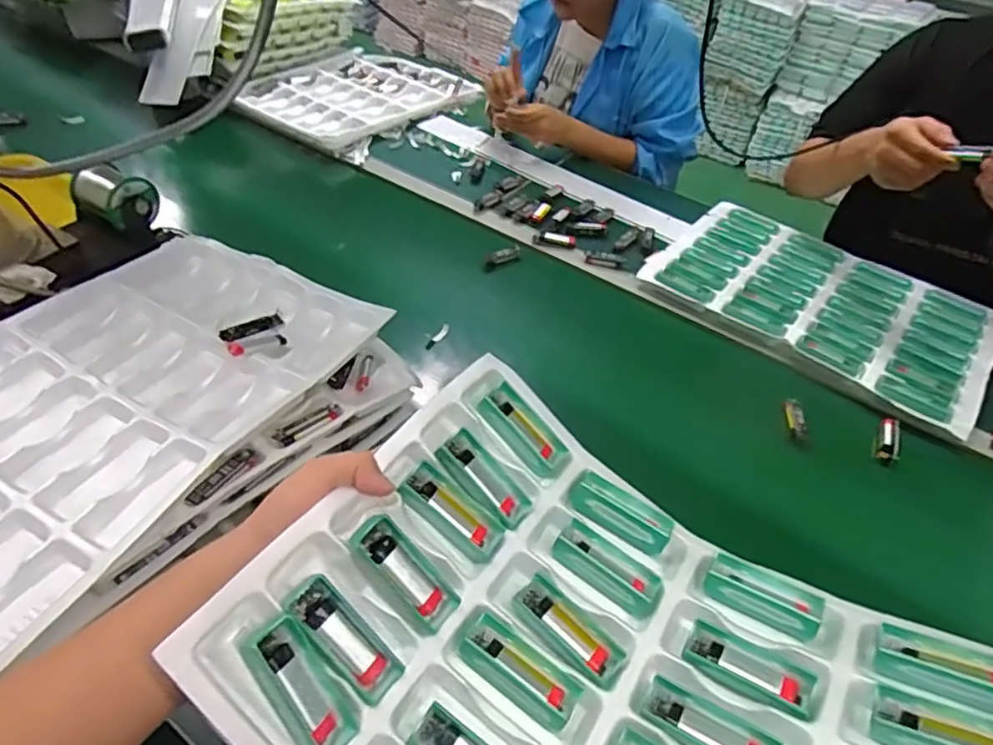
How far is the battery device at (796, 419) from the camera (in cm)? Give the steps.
Edges: (791, 399), (798, 439)
True size ≈ 4.9 cm
Apparent size = √((798 - 791)² + (439 - 399)²) = 41 px
Focal length ≈ 640 px
Depth = focal length · true size / apparent size = 640 · 4.9 / 41 = 76.5 cm
